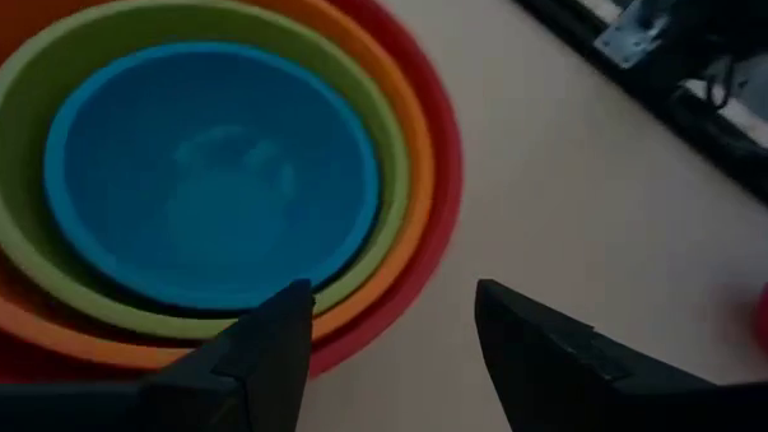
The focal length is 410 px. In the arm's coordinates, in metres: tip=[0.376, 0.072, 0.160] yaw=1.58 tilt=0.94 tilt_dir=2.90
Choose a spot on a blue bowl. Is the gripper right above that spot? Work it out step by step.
Blue bowl: at (212, 176)
Spot straight below the gripper: (340, 356)
Error right in the image ~ -0.067 m
Error up in the image ~ 0.120 m
Image right, in the arm's axes = (cos(yaw), sin(yaw)) = (cos(1.58), sin(1.58)) = (-0.009, 1.000)
Image up, in the arm's axes = (-sin(yaw), cos(yaw)) = (-1.000, -0.009)
Move = error right * image right + error up * image up = -0.067 * (-0.009, 1.000) + 0.120 * (-1.000, -0.009) = (-0.119, -0.068) m
New position = tip + move = (0.376, 0.072) + (-0.119, -0.068) = (0.257, 0.004) m
Distance to move = sqrt((-0.119)**2 + (-0.068)**2) = 0.137 m
Lined up (within 0.02 m)? 0.137 >= 0.02, so no
